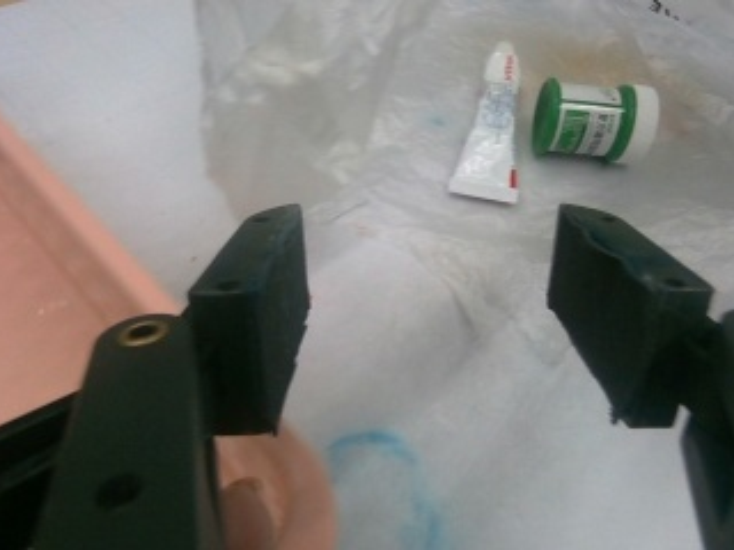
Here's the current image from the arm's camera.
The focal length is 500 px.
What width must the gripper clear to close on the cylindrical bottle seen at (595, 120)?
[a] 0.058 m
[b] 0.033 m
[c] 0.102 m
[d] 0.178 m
[b]
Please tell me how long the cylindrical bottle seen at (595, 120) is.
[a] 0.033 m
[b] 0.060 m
[b]
